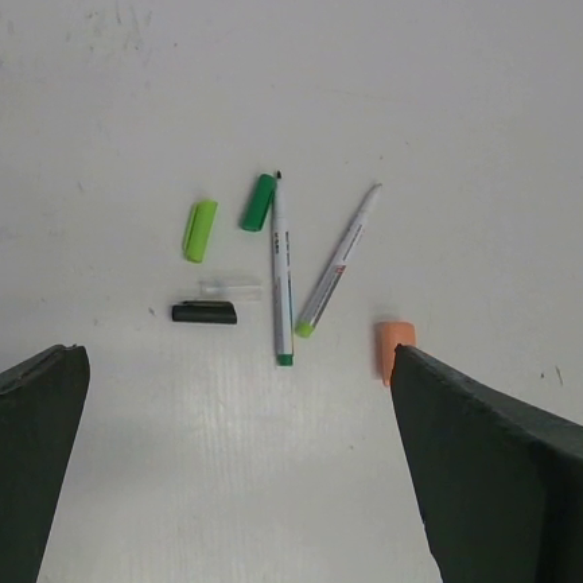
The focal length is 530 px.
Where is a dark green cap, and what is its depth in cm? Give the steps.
Pixel: (265, 186)
Opposite edges: (249, 231), (269, 175)
Apparent span = √((269 − 249)² + (231 − 175)²) = 59 px
Real span ≈ 4.2 cm
Depth = focal length × real span ÷ apparent span = 530 × 4.2 ÷ 59 = 37.7 cm
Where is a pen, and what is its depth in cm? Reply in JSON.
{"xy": [325, 287], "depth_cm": 36.2}
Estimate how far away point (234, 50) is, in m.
0.378
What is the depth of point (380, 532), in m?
0.352
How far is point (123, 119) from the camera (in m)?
0.348
